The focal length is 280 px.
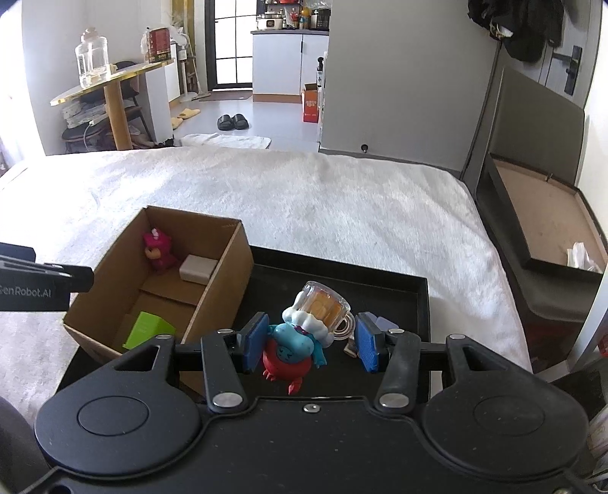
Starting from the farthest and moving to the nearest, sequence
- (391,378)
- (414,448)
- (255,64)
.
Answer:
(255,64), (391,378), (414,448)

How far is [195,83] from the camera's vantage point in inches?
103.45

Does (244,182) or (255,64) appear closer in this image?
(244,182)

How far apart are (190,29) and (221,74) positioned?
28.28 inches

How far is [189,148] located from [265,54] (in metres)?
2.12

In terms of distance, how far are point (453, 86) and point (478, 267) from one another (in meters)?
1.32

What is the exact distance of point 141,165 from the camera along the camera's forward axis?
2.110ft

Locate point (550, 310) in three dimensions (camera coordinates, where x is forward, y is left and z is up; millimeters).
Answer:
(388, -454, -112)

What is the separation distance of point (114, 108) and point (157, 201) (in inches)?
29.24

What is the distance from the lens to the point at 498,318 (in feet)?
1.15

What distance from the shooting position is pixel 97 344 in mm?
196

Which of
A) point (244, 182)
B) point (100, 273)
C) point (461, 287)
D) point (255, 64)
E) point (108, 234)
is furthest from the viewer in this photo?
point (255, 64)

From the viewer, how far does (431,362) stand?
8.3 centimetres

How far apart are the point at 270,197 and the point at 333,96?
1.14 metres

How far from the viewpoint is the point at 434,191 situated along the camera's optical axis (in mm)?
579

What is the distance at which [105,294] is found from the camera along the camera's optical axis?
0.895 feet

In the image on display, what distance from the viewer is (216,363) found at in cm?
7.3

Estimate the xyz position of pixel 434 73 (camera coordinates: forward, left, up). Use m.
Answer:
(1.194, -0.654, 0.950)

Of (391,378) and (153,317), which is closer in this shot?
(391,378)

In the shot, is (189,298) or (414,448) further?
(189,298)

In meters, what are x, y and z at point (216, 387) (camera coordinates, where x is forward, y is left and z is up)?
(0.060, 0.023, -0.033)

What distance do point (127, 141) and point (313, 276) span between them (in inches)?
43.44

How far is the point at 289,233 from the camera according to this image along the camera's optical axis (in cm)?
47.3
